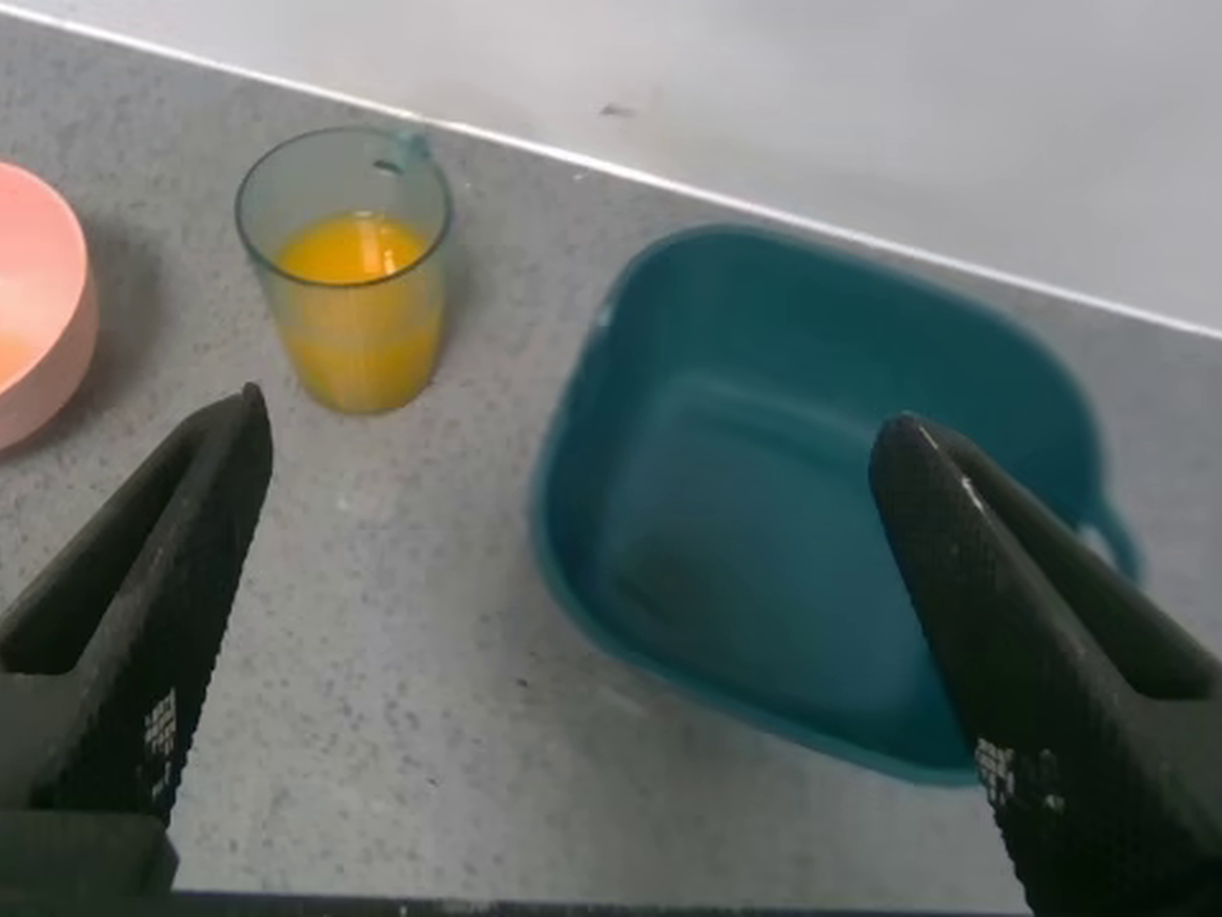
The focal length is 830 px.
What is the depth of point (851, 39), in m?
0.392
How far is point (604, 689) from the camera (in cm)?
35.3
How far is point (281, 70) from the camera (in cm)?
50.1
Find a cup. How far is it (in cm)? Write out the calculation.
Location: (344, 192)
Edges: (312, 134), (416, 394)
Size in pixels = sqrt((416 - 312)^2 + (394 - 134)^2) = 280 px
True size ≈ 12.2 cm
Depth = focal length * true size / size in pixels = 830 * 12.2 / 280 = 36.2 cm
